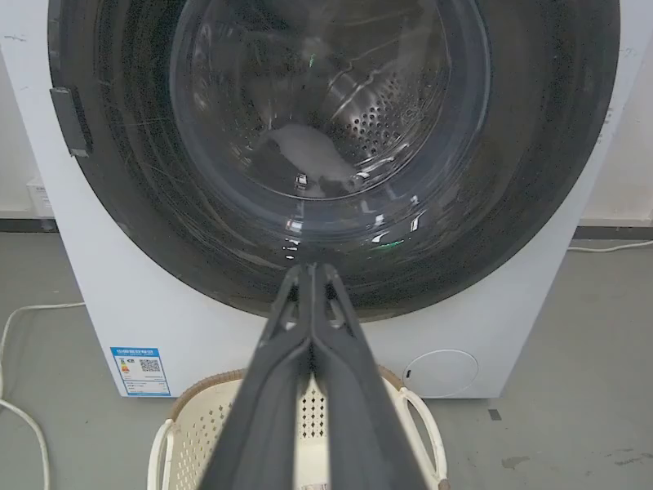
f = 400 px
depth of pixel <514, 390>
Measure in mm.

704 mm

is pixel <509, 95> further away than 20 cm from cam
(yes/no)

yes

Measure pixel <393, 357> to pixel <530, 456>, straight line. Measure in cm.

26.6 cm

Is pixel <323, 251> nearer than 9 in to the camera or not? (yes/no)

no

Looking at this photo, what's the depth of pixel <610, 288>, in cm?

95.7 cm

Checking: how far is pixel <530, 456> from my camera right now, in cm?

60.2 cm

